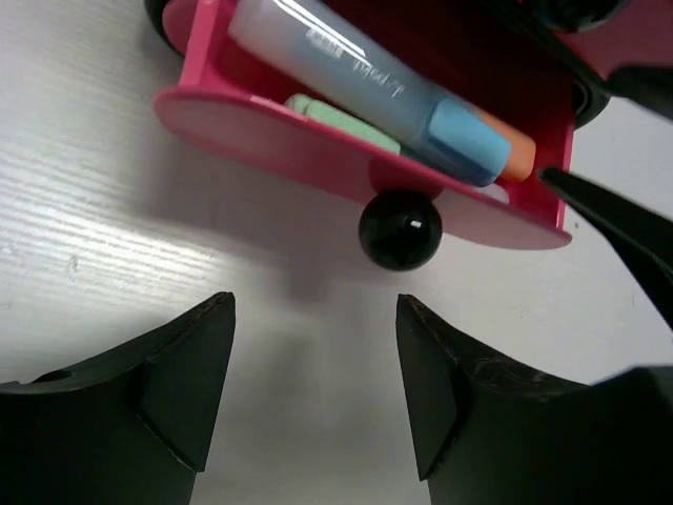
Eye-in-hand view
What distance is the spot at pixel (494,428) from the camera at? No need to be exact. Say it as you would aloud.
six centimetres

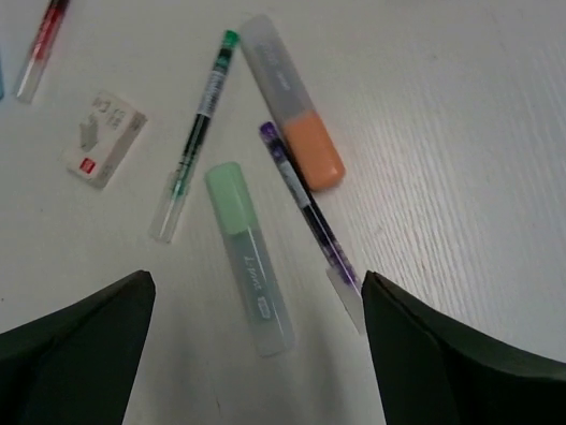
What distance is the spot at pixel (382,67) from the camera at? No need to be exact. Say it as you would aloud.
twenty-seven centimetres

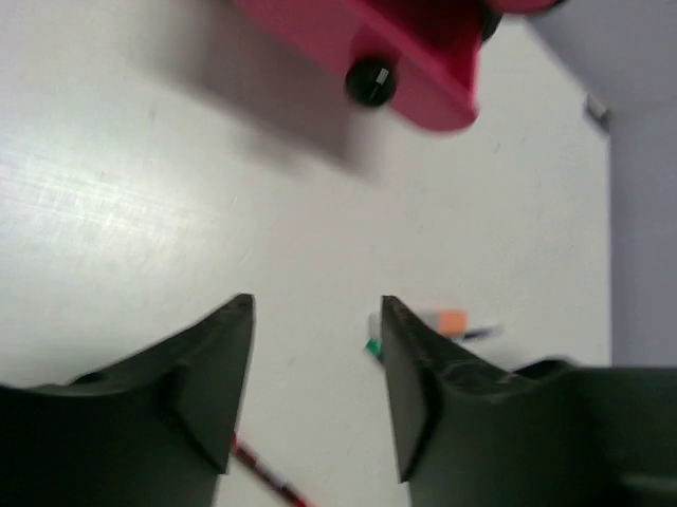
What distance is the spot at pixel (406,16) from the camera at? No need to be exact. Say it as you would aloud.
thirty centimetres

